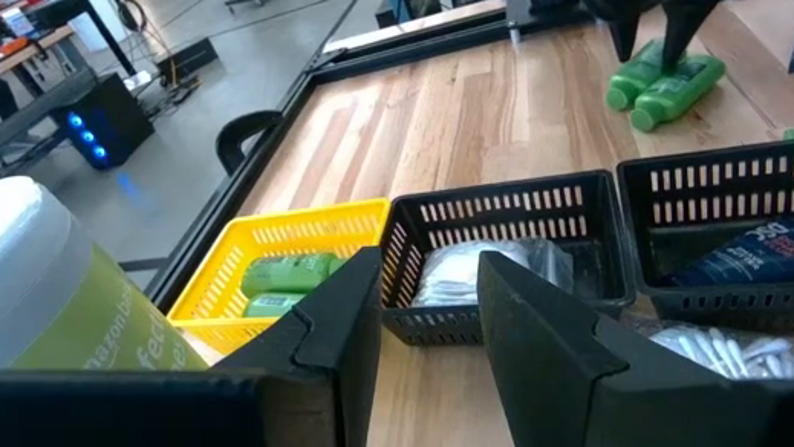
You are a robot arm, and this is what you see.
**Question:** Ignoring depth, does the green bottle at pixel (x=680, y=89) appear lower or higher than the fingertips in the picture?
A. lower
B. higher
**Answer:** B. higher

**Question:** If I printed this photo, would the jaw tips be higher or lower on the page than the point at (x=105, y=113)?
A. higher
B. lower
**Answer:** B. lower

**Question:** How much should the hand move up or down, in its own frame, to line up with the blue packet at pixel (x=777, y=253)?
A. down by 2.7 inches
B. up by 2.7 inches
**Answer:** A. down by 2.7 inches

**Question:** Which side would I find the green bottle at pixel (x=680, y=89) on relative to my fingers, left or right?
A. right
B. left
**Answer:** A. right

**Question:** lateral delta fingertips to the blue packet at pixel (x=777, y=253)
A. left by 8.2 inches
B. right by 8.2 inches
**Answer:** B. right by 8.2 inches

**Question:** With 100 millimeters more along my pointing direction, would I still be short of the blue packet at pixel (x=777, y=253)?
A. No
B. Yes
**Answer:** B. Yes

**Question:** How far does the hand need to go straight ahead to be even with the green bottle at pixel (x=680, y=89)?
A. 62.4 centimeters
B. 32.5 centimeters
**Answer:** B. 32.5 centimeters

